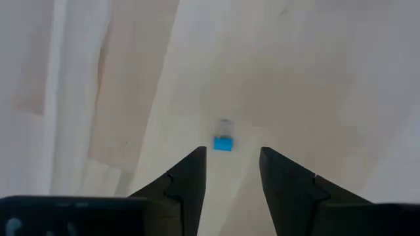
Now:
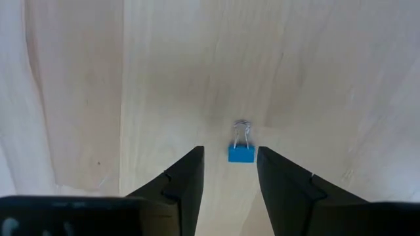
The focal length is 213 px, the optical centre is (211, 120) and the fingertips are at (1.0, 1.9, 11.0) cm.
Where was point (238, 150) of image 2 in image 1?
[221, 141]
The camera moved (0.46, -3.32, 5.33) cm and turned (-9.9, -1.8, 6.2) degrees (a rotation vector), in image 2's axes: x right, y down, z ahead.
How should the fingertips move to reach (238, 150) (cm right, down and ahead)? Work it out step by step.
Match in image 1: (221, 141)
Lens distortion: small
Corrected for the turn = (221, 141) rotated by (9.9, 1.8, -6.2) degrees = (228, 103)
Shift in y = 103 - 150 = -47 px
Pixels from centre = 103 - 120 = -17 px
Depth = (focal length × move down - pixels from centre × move ahead) / shift = (213 × (-3.32) - (-17) × 5.33) / (-47) = (-707.16 - (-90.61)) / (-47) = -616.55 / (-47) = 13.1 cm
Right of the camera = (x - centre x) × depth / focal length = (238 - 211) × 13.1 / 213 = 1.7 cm
Down from the camera = (y - centre y) × depth / focal length = (150 - 120) × 13.1 / 213 = 1.8 cm
Offset = (right, down, depth) - fingertips = (1.7, 1.8, 13.1) - (1.0, 1.9, 11.0) = (0.7, -0.1, 2.1) cm
Is that point where the fingertips would close? no
